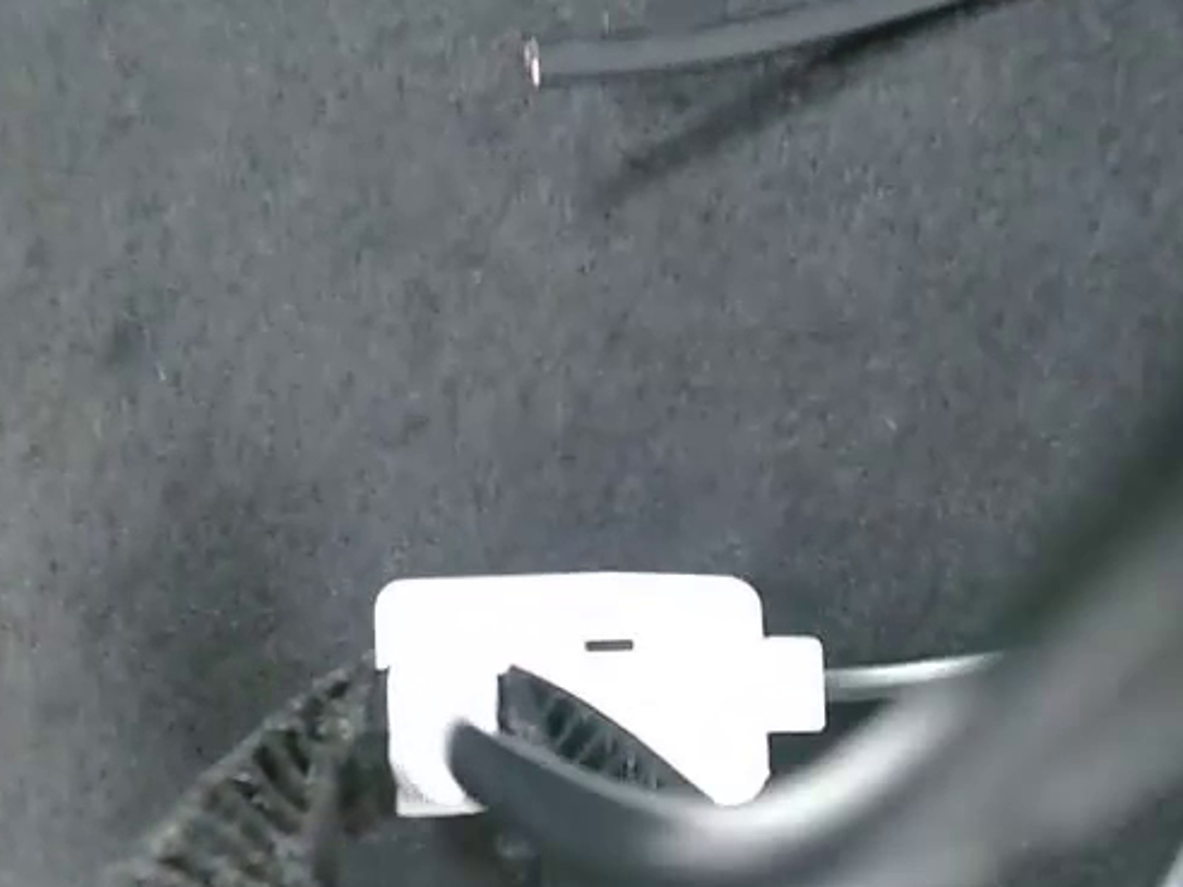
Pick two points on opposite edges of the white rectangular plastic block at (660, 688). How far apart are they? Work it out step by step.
Actual span ≈ 5.0 cm
Endpoints: (389, 698), (824, 683)
Span in the image = √((824 − 389)² + (698 − 683)²) = 435 px
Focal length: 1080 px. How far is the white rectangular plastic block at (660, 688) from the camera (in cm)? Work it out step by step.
Distance = focal length × actual span ÷ span in the image = 1080 × 5.0 ÷ 435 = 12.4 cm
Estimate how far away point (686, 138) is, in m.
0.128
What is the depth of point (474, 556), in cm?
13.5
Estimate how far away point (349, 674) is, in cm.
12.7
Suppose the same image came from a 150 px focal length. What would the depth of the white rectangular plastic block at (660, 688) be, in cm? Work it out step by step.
Distance = focal length × actual span ÷ span in the image = 150 × 5.0 ÷ 435 = 1.7 cm
